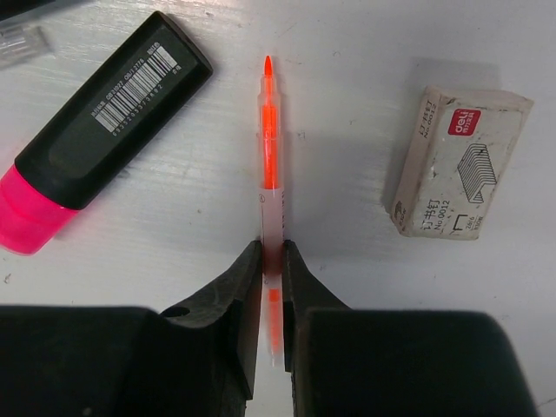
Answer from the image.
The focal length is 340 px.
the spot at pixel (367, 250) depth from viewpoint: 15 cm
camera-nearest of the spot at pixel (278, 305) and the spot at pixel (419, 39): the spot at pixel (278, 305)
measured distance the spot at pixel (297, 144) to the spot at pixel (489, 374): 10 cm
